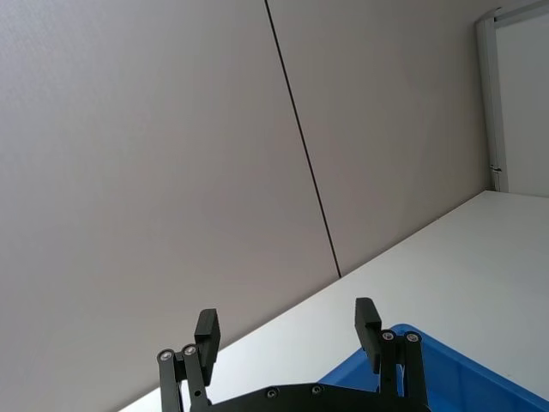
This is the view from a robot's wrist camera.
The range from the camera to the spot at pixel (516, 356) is 0.367 meters.
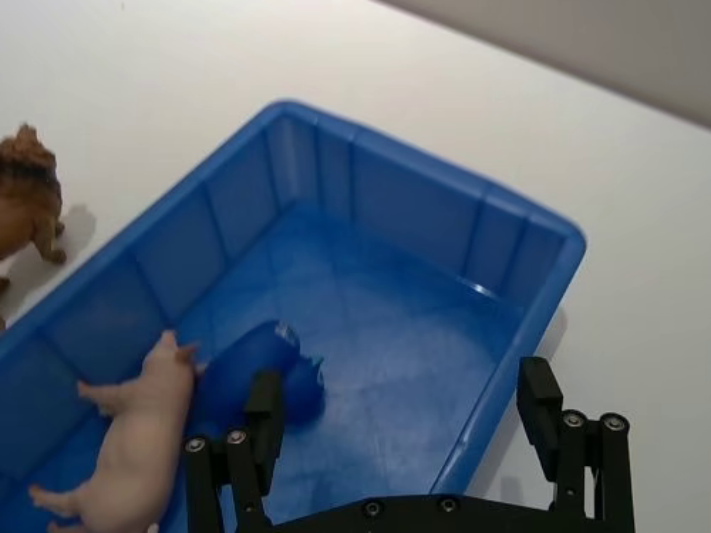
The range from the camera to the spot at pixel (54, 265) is 0.339 meters.
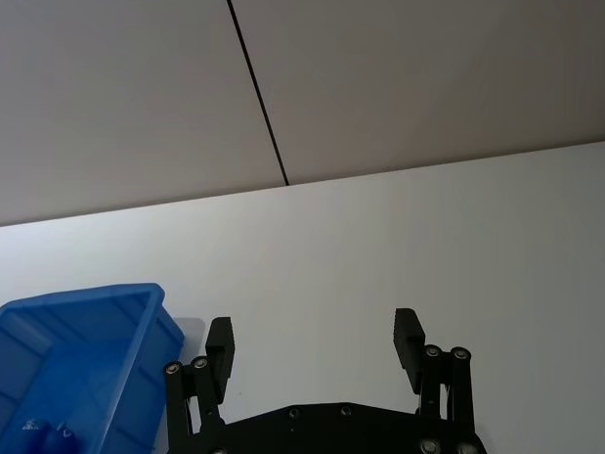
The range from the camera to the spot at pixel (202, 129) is 0.505 meters.
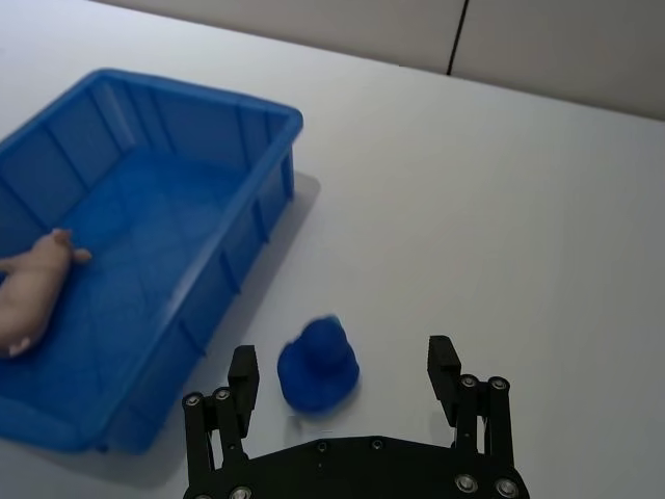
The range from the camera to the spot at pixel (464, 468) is 0.104 meters.
